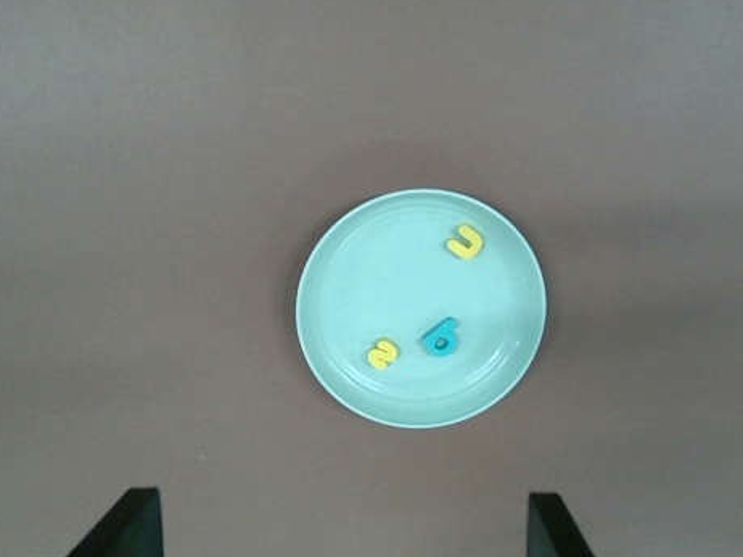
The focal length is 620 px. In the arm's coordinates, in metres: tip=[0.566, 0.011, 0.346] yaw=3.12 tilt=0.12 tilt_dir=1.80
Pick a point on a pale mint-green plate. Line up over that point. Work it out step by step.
Pale mint-green plate: at (381, 277)
Going straight down, the gripper lands at: (359, 254)
Offset right in the image ≈ 0.016 m
Offset up in the image ≈ -0.020 m
Image right, in the arm's axes = (cos(yaw), sin(yaw)) = (cos(3.12), sin(3.12)) = (-1.000, 0.022)
Image up, in the arm's axes = (-sin(yaw), cos(yaw)) = (-0.022, -1.000)
Move = offset right × image right + offset up × image up = 0.016 × (-1.000, 0.022) + (-0.020) × (-0.022, -1.000) = (-0.016, 0.020) m
New position = tip + move = (0.566, 0.011) + (-0.016, 0.020) = (0.550, 0.031) m
Length of the move = √((-0.016)² + 0.020²) = 0.026 m
Lined up to begin with (within 0.02 m)? 0.026 ≥ 0.02, so no
